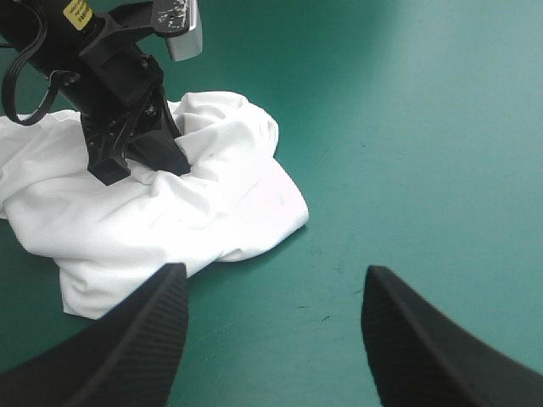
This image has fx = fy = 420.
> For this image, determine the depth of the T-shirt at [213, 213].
About 343 millimetres.
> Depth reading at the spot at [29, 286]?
About 336 millimetres.
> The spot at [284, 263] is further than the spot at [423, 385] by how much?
About 257 millimetres.
